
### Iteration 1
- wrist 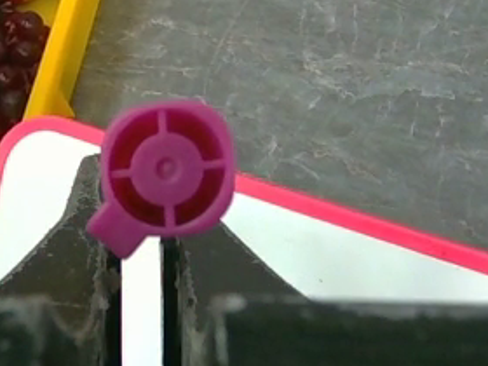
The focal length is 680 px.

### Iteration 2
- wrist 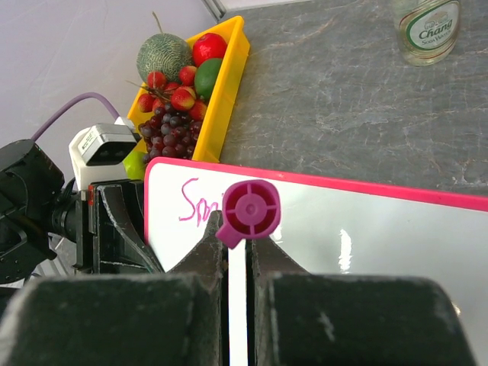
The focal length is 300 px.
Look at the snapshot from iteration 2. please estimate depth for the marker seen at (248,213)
3.8 inches

